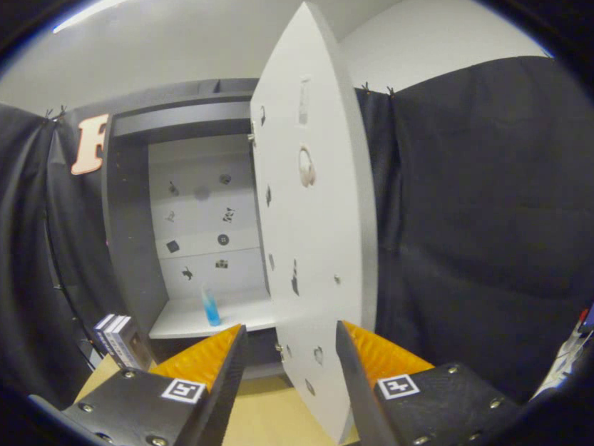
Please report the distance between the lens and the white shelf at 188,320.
54.7cm

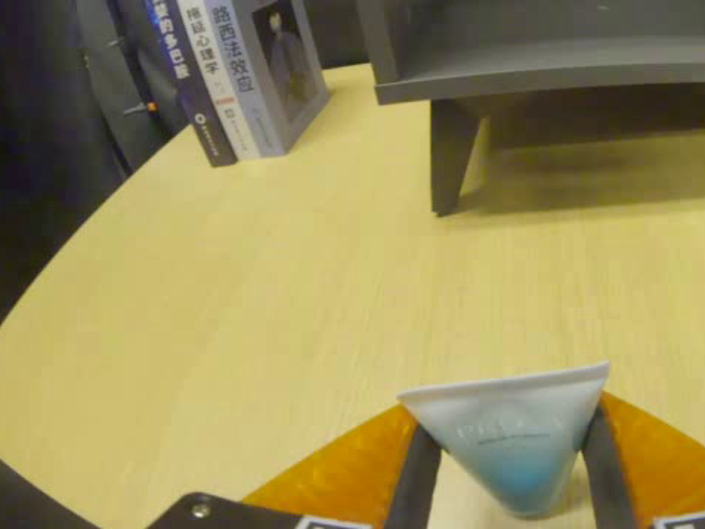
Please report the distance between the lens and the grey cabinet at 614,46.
23.4cm

